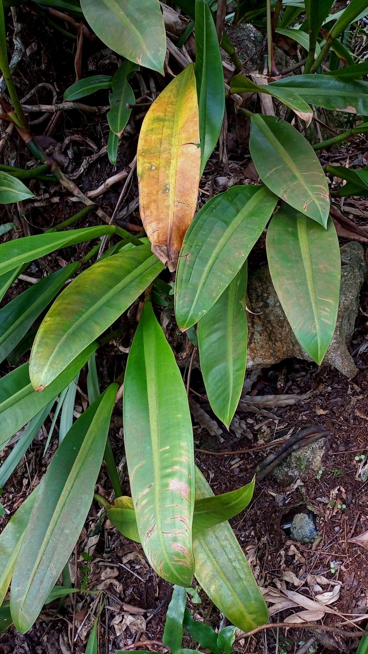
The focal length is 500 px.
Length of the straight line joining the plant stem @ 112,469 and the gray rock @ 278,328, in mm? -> I'd say 272 millimeters.
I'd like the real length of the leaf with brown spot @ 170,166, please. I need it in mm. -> Around 184 millimeters, longest side.
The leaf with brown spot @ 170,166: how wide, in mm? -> Approximately 56 millimeters.
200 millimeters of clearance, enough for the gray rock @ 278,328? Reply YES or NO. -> YES
